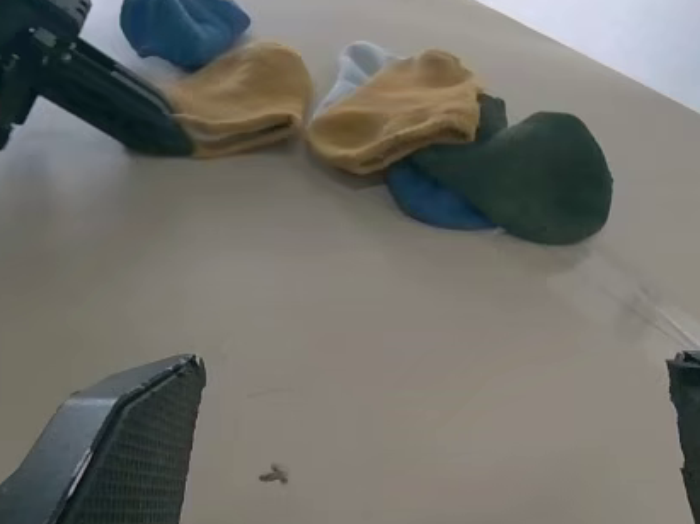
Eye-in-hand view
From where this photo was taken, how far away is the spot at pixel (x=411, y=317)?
0.29m.
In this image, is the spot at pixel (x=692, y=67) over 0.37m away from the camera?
Yes.
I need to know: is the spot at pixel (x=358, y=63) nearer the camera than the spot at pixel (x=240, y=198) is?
No.
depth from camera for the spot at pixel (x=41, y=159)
0.33m.
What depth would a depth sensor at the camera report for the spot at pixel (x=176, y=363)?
0.09m.
